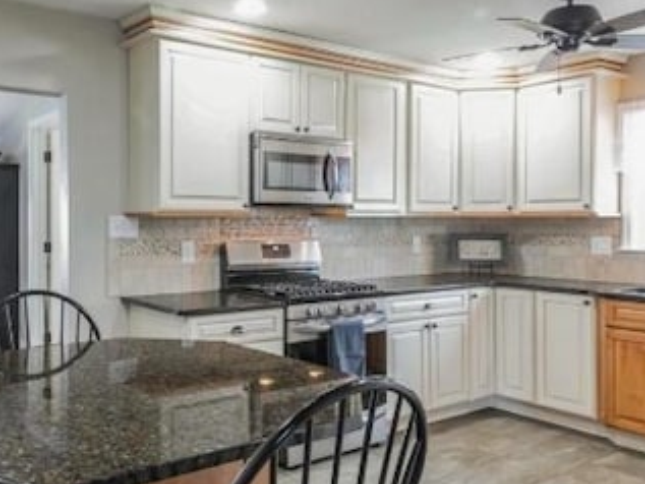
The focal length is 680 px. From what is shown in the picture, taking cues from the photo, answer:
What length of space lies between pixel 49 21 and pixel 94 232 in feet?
3.65

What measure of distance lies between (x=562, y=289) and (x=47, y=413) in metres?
3.67

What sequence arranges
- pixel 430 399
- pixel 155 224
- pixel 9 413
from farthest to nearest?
pixel 430 399 → pixel 155 224 → pixel 9 413

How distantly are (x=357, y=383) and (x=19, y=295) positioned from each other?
67.1 inches

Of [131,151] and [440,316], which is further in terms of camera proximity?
[440,316]

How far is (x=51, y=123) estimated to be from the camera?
4.55 metres

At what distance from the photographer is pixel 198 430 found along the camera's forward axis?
1.40 m

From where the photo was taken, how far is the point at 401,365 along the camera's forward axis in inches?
166

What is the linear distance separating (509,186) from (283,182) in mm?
1881

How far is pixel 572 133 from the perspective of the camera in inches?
185

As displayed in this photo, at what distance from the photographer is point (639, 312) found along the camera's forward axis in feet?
13.6

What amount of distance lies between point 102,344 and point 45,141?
9.59 ft

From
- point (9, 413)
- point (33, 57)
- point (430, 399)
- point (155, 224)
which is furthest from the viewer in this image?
point (430, 399)

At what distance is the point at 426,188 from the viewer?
4801mm

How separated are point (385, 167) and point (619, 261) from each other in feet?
5.41

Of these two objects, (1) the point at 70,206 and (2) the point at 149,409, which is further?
(1) the point at 70,206

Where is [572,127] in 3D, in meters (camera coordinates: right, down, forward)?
(1.59, -0.76, 4.69)

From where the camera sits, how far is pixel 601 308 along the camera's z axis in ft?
14.1

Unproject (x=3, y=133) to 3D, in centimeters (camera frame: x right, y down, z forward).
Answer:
(-301, -102, 596)

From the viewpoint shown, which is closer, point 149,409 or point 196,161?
point 149,409

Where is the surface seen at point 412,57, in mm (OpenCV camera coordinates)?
(578, -1237, 4607)

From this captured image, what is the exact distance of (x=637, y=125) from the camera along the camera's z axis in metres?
4.76

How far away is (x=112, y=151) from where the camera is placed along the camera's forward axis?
3496 mm
